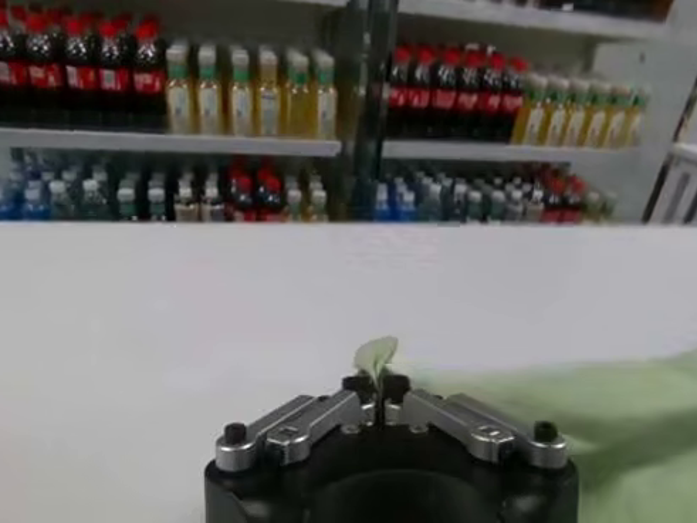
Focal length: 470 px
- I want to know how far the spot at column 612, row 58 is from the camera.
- Close to 161.9 cm.
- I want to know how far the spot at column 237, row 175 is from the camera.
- Close to 128.5 cm.
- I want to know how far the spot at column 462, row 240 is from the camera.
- Close to 55.9 cm.
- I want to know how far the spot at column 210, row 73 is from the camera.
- Close to 112.8 cm.
